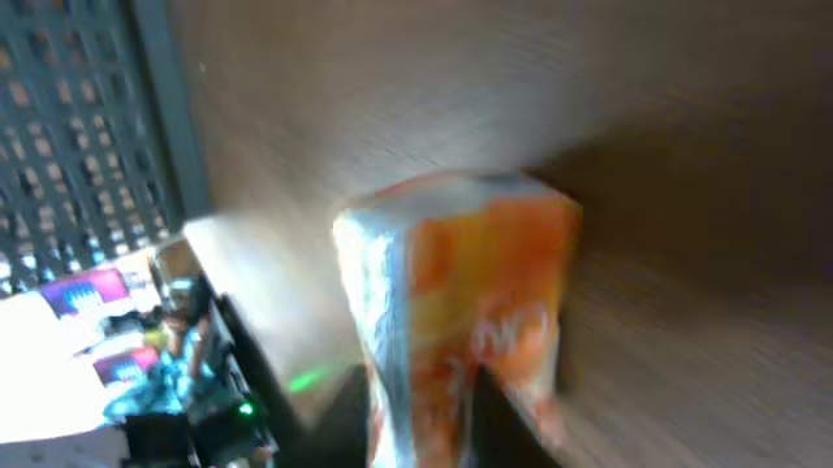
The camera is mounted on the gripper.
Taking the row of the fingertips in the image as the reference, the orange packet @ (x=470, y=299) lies above it.
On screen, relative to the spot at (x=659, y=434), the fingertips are higher.
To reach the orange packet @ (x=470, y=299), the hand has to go right.
